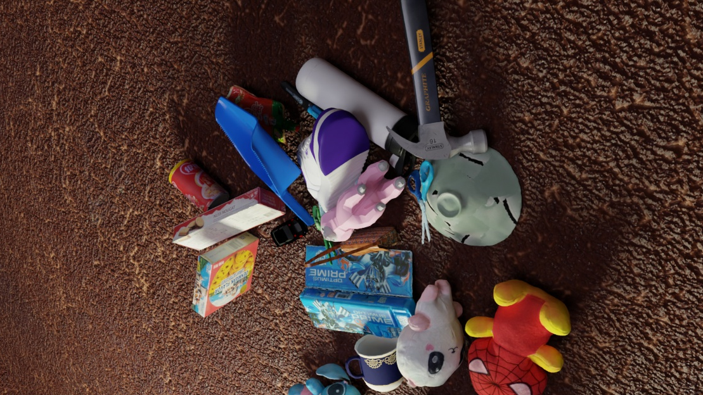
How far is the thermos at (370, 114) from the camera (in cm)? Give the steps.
Edge pixels: (301, 66), (415, 159)
Actual span across the view ≈ 23.9 cm
Span in the image = √((415 − 301)² + (159 − 66)²) = 147 px
Focal length ≈ 580 px
Depth = focal length × actual span ÷ span in the image = 580 × 23.9 ÷ 147 = 94.3 cm
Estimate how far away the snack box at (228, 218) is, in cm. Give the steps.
Edge pixels: (173, 243), (277, 197)
Actual span across the view ≈ 23.3 cm
Span in the image = √((277 − 173)² + (243 − 197)²) = 114 px
Depth = focal length × actual span ÷ span in the image = 580 × 23.3 ÷ 114 = 118.5 cm
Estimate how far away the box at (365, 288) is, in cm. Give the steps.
Edge pixels: (299, 294), (412, 294)
Actual span across the view ≈ 20.9 cm
Span in the image = 412 − 299 = 113 px
Depth = focal length × actual span ÷ span in the image = 580 × 20.9 ÷ 113 = 107.3 cm
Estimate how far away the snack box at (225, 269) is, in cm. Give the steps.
Edge pixels: (257, 237), (195, 311)
Actual span across the view ≈ 20.2 cm
Span in the image = √((257 − 195)² + (311 − 237)²) = 97 px
Depth = focal length × actual span ÷ span in the image = 580 × 20.2 ÷ 97 = 120.8 cm
